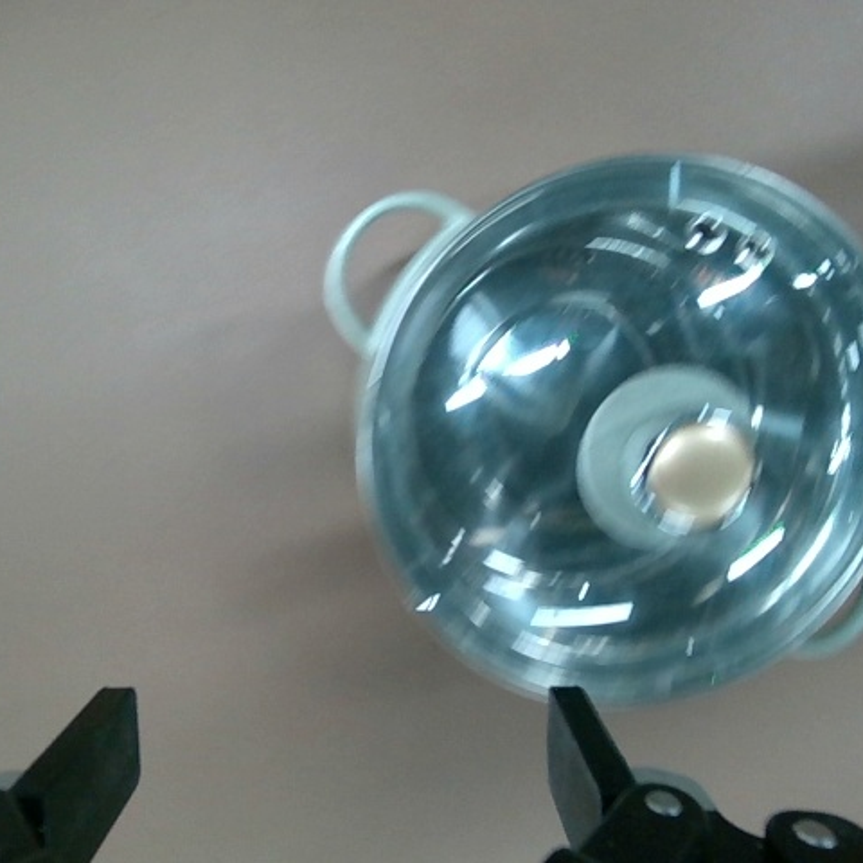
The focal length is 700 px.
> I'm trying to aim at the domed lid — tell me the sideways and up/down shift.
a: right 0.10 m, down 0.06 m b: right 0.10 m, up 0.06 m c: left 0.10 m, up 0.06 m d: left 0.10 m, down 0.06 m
b
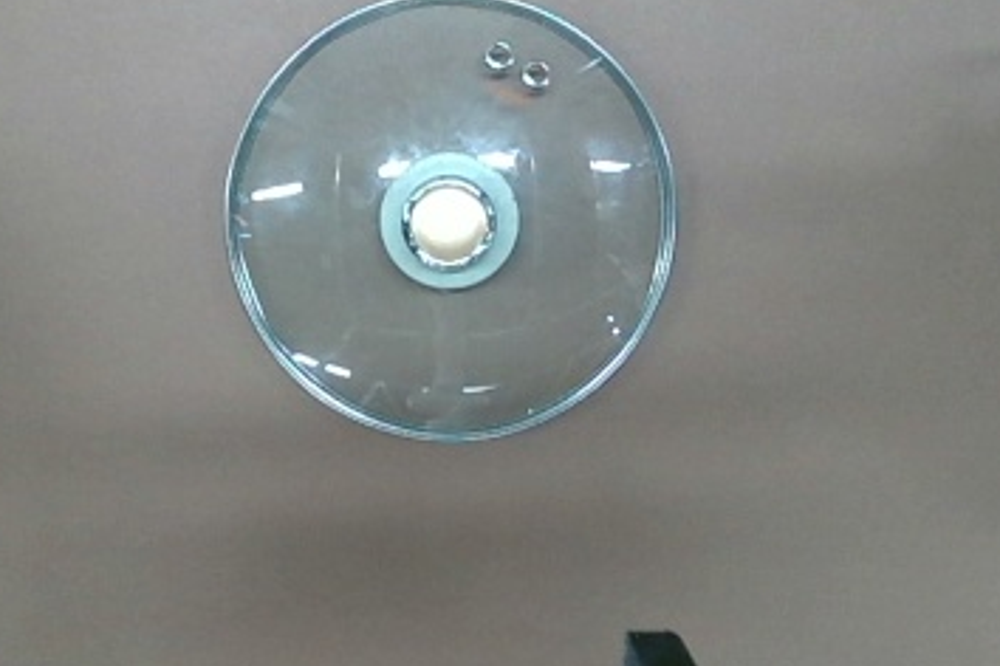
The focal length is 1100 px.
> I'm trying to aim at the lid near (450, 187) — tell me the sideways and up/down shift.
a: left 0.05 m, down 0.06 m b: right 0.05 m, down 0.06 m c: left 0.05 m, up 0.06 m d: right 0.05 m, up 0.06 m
d
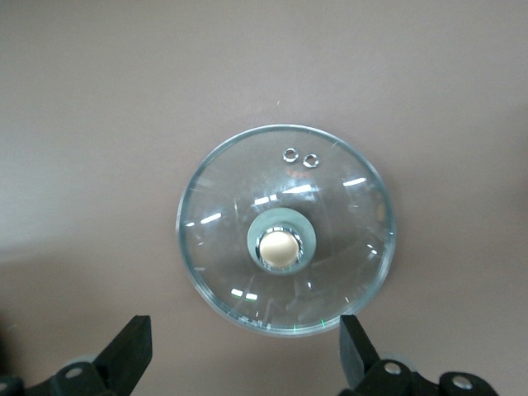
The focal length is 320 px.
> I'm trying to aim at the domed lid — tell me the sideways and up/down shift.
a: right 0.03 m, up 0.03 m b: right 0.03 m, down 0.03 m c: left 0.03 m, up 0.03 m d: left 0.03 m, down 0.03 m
a
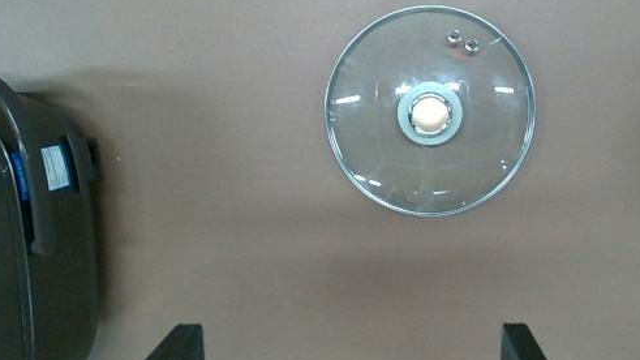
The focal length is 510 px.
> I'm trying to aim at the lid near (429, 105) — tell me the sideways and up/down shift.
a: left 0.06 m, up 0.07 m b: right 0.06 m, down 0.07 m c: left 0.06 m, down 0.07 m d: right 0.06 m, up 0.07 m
d
